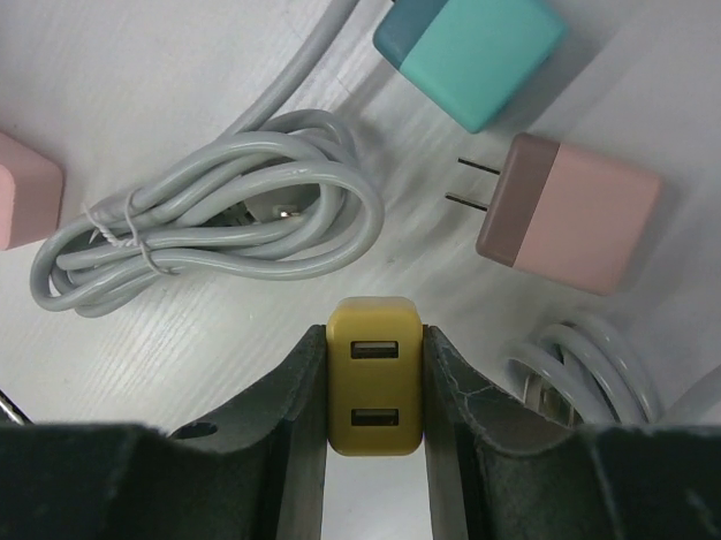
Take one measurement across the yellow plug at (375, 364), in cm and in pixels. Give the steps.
Actual size ≈ 4.2 cm
Edges: (375, 298), (375, 455)
Size in the image = 455 - 298 = 157 px
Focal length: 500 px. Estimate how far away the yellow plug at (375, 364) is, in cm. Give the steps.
Distance from the camera = focal length * actual size / size in the image = 500 * 4.2 / 157 = 13.4 cm
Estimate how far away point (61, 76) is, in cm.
22.7
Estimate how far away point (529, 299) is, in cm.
18.8
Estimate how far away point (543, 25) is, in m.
0.14
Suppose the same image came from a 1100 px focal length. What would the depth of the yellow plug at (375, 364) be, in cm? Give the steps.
Distance from the camera = focal length * actual size / size in the image = 1100 * 4.2 / 157 = 29.4 cm
